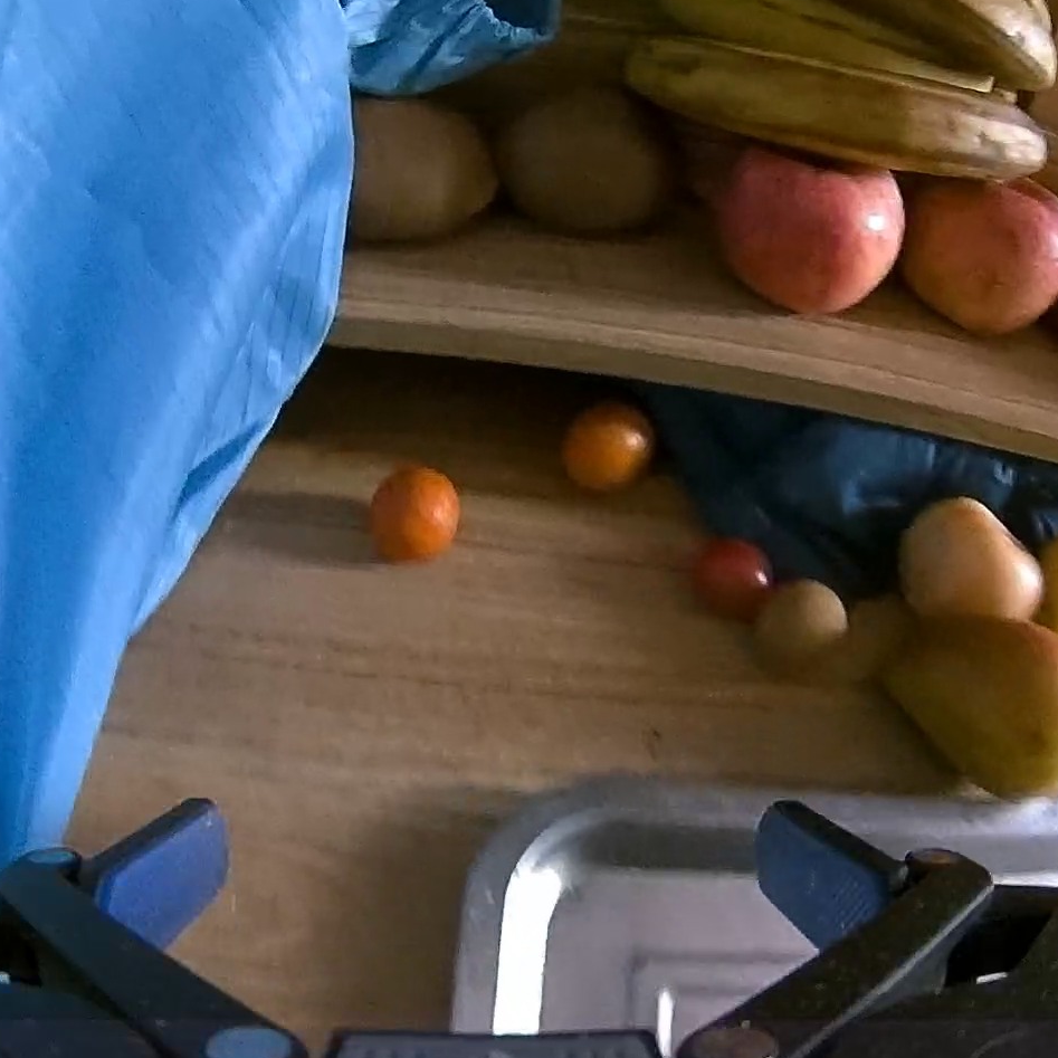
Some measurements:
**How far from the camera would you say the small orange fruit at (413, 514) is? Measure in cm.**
Estimated at 30.9 cm.

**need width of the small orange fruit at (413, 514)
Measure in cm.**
3.4 cm wide.

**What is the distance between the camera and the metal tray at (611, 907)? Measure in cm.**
24.1 cm.

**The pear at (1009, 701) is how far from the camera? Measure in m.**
Looks like 0.216 m.

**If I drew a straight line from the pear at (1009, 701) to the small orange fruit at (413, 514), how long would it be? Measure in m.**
About 0.218 m apart.

